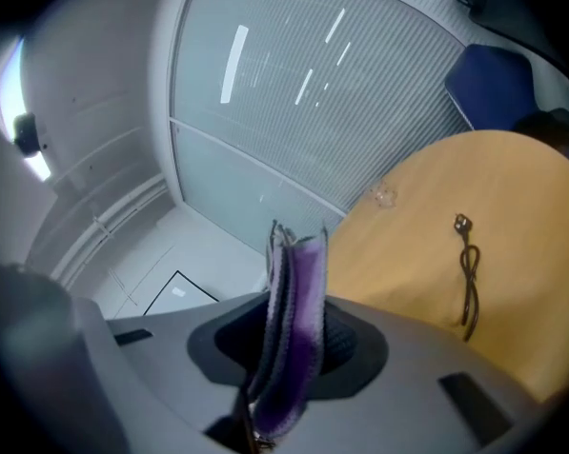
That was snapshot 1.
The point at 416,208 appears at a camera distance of 12 inches.
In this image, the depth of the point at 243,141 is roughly 32 inches.
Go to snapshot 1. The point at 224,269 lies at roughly 64 inches from the camera.
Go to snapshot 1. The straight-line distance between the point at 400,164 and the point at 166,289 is 79 inches.
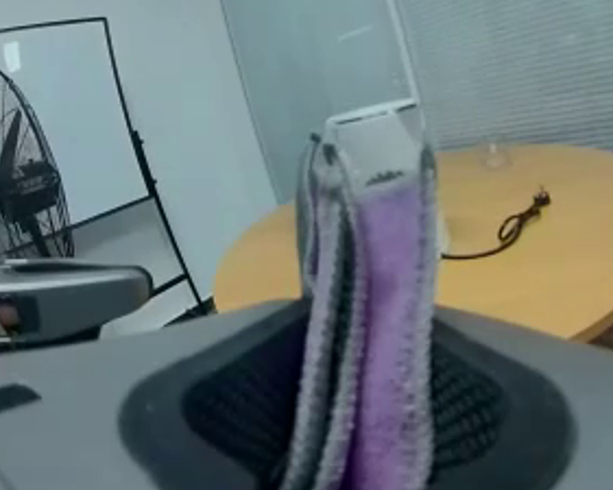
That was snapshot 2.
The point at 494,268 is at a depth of 18 inches.
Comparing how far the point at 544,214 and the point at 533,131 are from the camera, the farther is the point at 533,131.
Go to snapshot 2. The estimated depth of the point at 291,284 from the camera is 25 inches.
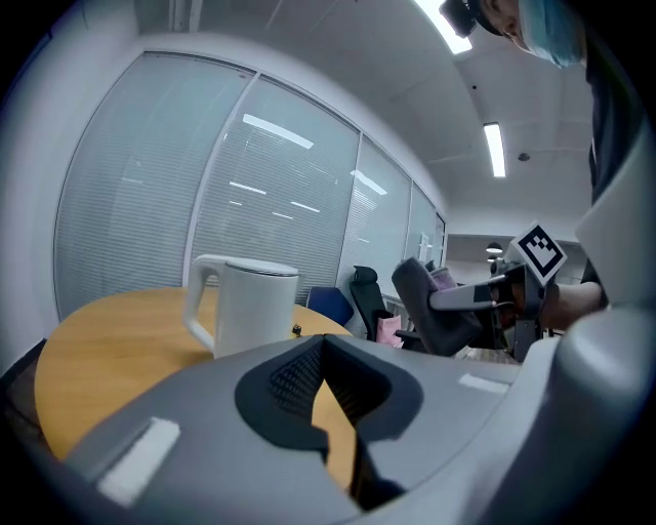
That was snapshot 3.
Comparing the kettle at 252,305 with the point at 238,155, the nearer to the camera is the kettle at 252,305.
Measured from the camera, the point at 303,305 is 47 inches away.
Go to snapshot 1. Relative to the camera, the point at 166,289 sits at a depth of 45 inches.
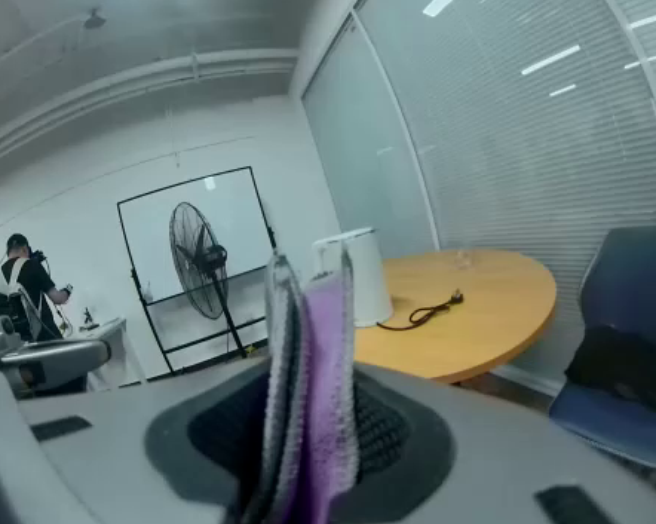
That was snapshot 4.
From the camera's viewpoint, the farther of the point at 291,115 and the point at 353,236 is the point at 291,115.
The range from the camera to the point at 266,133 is 81 inches.
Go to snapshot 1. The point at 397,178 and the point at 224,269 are 70 inches apart.
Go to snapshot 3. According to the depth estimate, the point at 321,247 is 48 inches from the camera.
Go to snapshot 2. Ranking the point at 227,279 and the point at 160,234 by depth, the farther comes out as the point at 160,234.
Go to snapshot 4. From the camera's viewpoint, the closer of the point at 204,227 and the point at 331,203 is the point at 204,227.
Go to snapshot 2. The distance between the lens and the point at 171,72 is 66 inches.
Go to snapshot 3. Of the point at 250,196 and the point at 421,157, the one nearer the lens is the point at 250,196.
